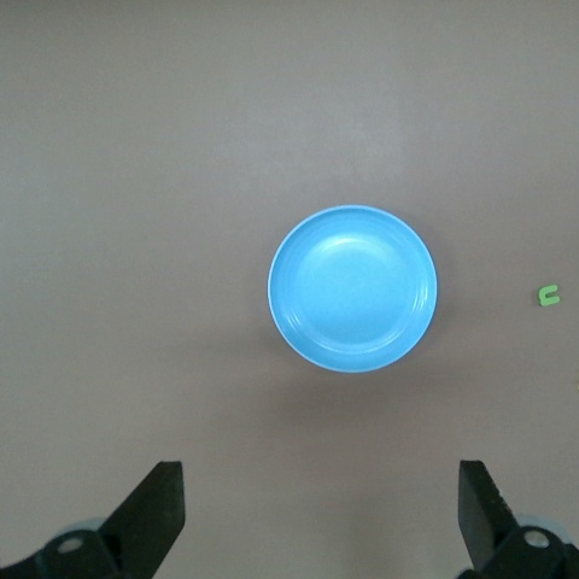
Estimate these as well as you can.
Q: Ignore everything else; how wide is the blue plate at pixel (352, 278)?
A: About 7.7 inches, judging by the image.
